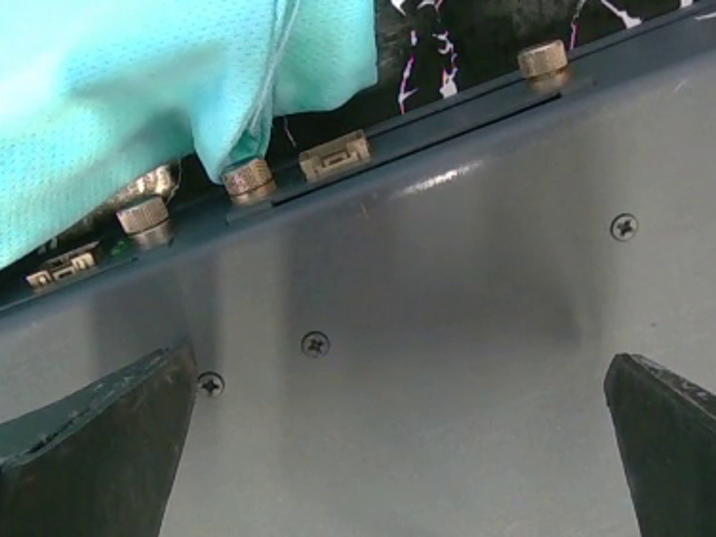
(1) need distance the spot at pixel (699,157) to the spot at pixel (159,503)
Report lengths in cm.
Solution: About 12 cm.
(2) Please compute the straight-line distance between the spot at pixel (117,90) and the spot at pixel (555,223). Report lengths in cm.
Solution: About 9 cm.
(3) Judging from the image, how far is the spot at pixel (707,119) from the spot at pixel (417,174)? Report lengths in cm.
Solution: About 6 cm.
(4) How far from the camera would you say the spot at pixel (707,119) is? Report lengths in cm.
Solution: About 14 cm.
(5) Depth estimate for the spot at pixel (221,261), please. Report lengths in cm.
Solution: About 15 cm.
